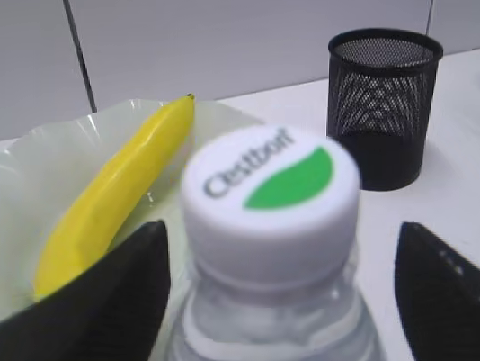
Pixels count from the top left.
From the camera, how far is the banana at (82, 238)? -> 25.7 centimeters
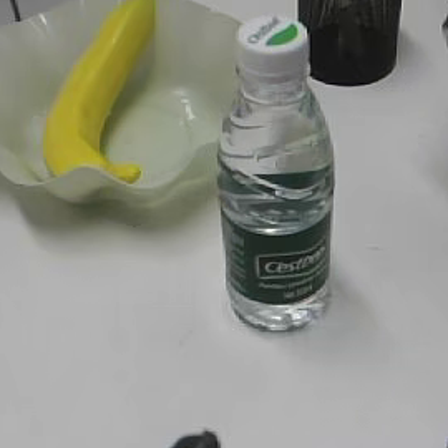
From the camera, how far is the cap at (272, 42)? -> 34.8 centimeters
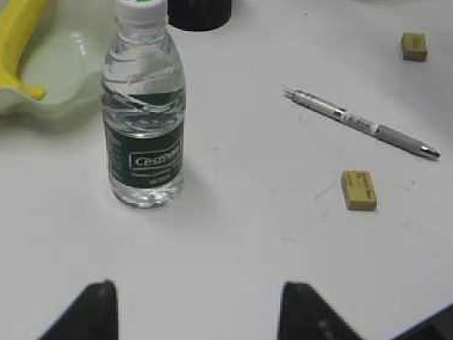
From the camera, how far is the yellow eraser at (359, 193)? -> 46.1 centimeters
